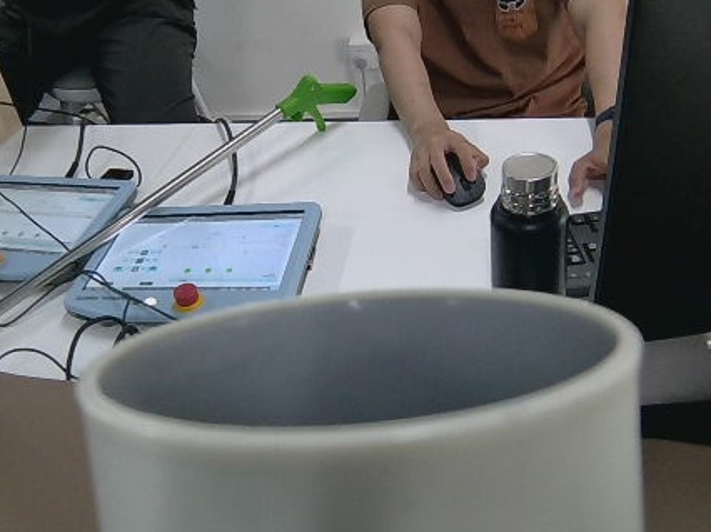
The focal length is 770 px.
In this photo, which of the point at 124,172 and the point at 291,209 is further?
the point at 124,172

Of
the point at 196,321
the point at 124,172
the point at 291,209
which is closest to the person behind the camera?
the point at 196,321

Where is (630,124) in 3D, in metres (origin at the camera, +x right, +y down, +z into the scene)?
(0.174, -0.090, 0.497)

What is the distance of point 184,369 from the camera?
153 mm

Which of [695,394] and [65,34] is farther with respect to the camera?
[65,34]

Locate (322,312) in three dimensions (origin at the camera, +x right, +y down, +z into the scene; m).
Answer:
(-0.007, 0.010, 0.163)

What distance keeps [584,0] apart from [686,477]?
0.881 meters

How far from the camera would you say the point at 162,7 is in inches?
62.90

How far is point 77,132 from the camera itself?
4.532ft

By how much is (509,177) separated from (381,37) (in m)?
0.710

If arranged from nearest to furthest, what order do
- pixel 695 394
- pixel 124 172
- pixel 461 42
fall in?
pixel 695 394 → pixel 124 172 → pixel 461 42

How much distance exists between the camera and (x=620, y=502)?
0.119 m

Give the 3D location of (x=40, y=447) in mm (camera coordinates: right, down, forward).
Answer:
(-274, 158, 663)

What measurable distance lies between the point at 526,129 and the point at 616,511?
1.136 metres

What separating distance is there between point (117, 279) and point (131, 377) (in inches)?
34.14

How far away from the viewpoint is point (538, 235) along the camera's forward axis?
0.703 meters

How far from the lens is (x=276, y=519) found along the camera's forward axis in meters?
0.101

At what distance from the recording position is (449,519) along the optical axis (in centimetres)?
10.3

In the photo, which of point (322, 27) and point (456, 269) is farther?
point (322, 27)

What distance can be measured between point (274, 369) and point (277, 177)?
3.363ft

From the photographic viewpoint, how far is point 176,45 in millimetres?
1580

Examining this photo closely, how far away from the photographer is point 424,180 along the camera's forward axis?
106.3 cm

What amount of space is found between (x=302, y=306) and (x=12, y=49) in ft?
5.556
